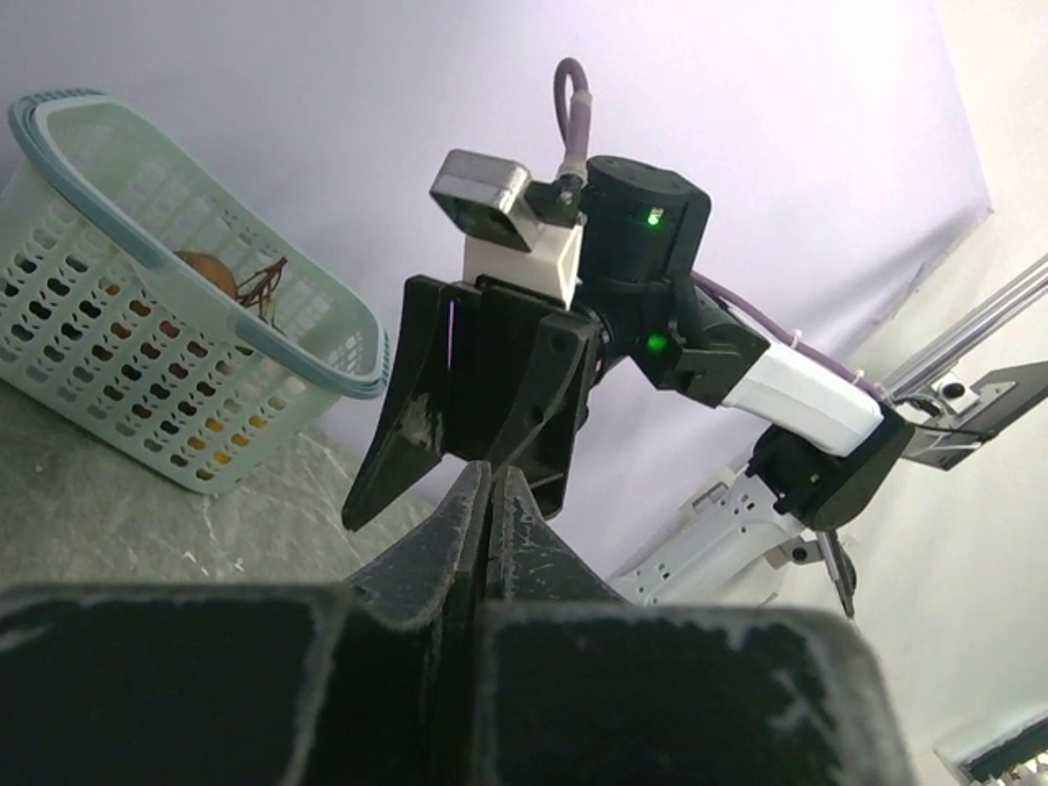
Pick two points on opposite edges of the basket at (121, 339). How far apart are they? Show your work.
Physical size ≈ 23.1 cm
Edges: (59, 412), (237, 202)
Size in the image = √((237 − 59)² + (412 − 202)²) = 275 px
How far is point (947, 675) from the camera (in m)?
1.84
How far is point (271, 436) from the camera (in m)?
0.50
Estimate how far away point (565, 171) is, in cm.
27.6
